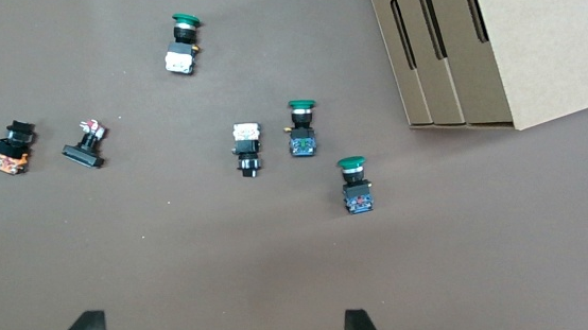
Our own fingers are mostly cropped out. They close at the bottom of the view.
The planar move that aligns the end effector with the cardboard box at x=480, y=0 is 0.199 m right and 0.181 m up.
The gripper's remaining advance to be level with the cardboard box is 0.188 m.
